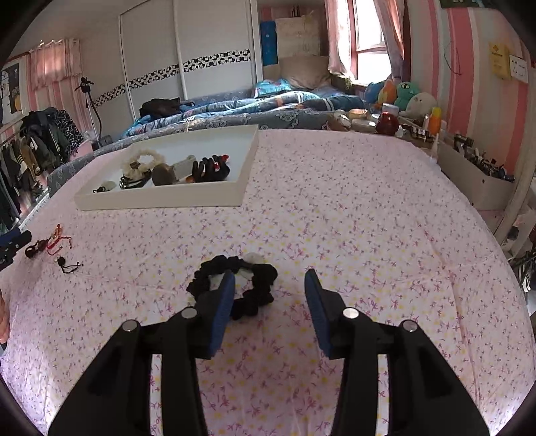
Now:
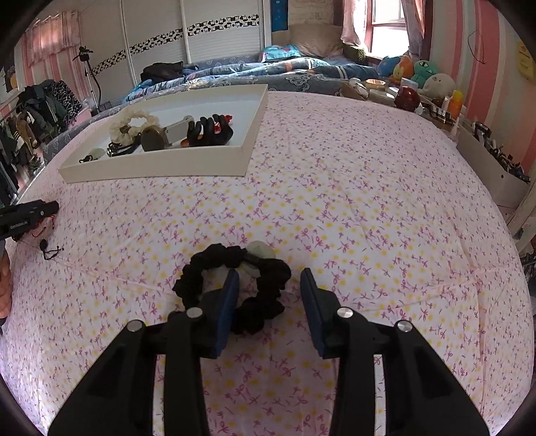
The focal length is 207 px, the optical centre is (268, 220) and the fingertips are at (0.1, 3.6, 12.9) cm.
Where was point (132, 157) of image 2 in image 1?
[144, 190]
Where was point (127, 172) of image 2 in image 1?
[140, 203]
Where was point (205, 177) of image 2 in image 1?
[208, 208]
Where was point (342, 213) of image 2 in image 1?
[320, 230]
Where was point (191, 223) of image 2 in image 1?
[198, 243]
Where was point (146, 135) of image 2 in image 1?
[155, 172]
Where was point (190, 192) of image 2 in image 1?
[196, 219]
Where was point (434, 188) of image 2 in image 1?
[406, 203]
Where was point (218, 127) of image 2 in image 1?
[217, 165]
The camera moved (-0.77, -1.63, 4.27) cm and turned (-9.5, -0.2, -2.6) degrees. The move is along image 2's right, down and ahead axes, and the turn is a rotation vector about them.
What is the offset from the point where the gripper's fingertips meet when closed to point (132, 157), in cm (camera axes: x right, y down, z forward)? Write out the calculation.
Same point in image 1: (144, 190)
Lens distortion: too large to triangulate
Depth by eye ≈ 18.2 cm
Right of the camera ≈ -15.0 cm
Down from the camera ≈ -6.9 cm
From the fingertips = (right, down, depth) - fingertips = (-15.0, -6.9, 18.2) - (0.1, 3.6, 12.9) = (-15.1, -10.5, 5.3) cm
Would the fingertips close on that exact spot? no
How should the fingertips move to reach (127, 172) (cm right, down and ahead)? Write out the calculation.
Same point in image 1: (140, 203)
Lens distortion: too large to triangulate
Depth by eye ≈ 19.9 cm
Right of the camera ≈ -16.8 cm
Down from the camera ≈ -5.8 cm
From the fingertips = (right, down, depth) - fingertips = (-16.8, -5.8, 19.9) - (0.1, 3.6, 12.9) = (-16.9, -9.4, 7.0) cm
Would the fingertips close on that exact spot? no
